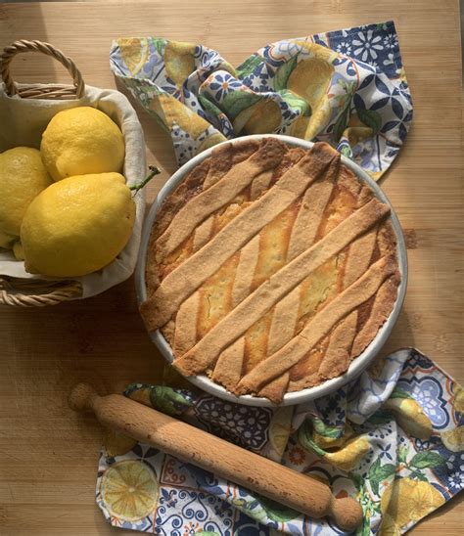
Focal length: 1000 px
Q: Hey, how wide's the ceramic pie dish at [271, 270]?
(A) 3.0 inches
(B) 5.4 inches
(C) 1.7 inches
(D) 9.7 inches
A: D
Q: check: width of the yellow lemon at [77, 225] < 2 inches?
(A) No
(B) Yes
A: A
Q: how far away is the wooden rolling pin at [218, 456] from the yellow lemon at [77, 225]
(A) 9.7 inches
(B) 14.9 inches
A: A
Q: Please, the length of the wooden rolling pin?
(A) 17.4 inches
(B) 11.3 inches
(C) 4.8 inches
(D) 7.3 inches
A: B
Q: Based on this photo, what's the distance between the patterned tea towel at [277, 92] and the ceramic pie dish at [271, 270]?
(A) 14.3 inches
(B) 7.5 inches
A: B
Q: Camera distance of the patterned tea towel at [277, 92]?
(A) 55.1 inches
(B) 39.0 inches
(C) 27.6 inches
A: B
